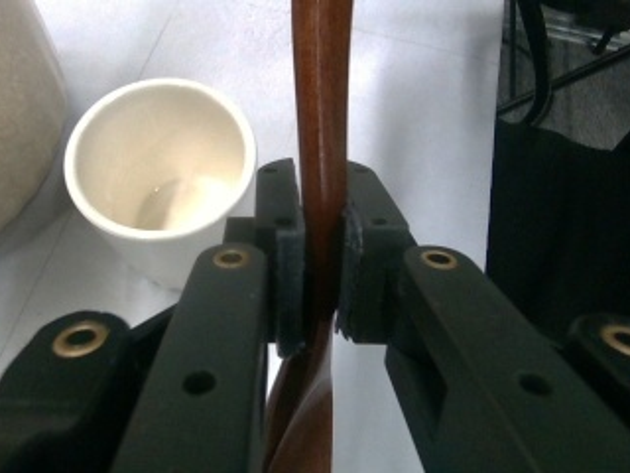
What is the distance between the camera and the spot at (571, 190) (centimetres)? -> about 31.5 cm
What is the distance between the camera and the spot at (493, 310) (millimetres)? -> about 64 mm
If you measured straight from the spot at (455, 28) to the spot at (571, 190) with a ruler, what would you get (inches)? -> about 5.5 in
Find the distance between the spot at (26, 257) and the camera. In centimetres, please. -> about 19.0 cm
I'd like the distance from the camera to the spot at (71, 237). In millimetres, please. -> about 196 mm
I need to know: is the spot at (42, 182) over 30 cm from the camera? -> no
